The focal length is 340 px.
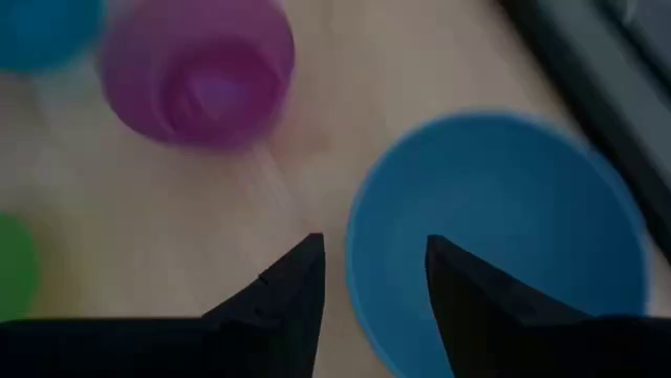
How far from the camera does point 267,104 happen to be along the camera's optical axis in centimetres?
23.3

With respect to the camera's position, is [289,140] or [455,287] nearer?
[455,287]

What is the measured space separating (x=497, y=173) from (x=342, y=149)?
10.5cm

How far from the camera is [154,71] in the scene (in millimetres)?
237

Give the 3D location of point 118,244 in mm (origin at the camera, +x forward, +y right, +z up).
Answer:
(223, -145, -35)

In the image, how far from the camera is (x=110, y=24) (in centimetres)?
24.6

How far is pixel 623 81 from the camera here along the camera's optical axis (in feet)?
0.836

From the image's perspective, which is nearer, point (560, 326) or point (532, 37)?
point (560, 326)

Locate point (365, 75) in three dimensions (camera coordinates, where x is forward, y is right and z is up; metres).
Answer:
(0.256, 0.021, 0.087)

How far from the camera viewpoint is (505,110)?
0.257 metres

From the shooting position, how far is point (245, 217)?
231 millimetres

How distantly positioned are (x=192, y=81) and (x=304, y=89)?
80 mm

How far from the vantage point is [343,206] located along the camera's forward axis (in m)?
0.237

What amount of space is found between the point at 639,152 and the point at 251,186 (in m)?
0.277

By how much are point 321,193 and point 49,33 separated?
230 mm

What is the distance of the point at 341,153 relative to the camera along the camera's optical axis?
0.244 m

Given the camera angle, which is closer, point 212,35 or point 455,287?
point 455,287
